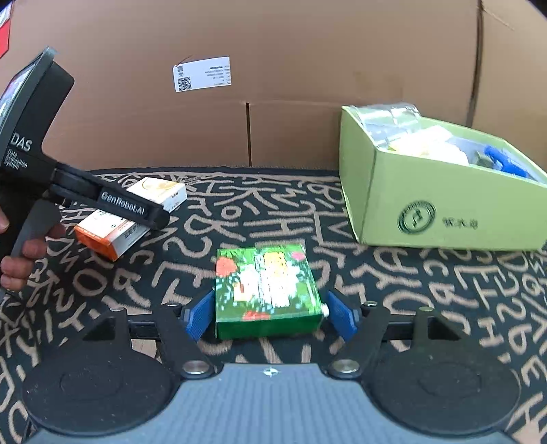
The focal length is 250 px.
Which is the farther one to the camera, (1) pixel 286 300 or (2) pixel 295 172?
(2) pixel 295 172

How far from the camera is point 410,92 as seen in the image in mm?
265

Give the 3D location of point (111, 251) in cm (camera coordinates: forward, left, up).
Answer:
(18.3, 13.2, -1.7)

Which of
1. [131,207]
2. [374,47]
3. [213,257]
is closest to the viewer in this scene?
[131,207]

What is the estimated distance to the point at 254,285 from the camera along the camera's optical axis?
13.1 cm

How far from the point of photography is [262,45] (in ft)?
0.822

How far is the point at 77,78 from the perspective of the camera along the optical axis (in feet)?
0.872

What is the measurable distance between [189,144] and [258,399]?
355mm

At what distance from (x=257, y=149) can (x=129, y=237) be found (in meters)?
0.213

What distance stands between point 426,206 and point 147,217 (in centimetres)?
22.7

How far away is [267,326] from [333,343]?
1.76 inches

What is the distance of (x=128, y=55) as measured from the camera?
0.254 meters

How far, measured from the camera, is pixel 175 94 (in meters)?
0.294

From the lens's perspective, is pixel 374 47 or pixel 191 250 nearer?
pixel 191 250

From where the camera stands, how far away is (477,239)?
7.56 inches

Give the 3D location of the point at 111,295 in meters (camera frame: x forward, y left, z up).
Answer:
(0.160, 0.119, -0.048)

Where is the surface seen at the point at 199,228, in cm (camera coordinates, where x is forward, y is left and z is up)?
(22.8, 6.4, 0.3)

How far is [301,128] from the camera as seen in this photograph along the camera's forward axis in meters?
0.316

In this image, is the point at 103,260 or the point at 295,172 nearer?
the point at 103,260

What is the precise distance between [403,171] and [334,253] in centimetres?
8.7

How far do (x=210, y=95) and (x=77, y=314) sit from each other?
0.961 ft

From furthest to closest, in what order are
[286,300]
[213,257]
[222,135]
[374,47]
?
[222,135] > [374,47] > [213,257] > [286,300]

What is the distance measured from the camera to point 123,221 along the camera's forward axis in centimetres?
20.4
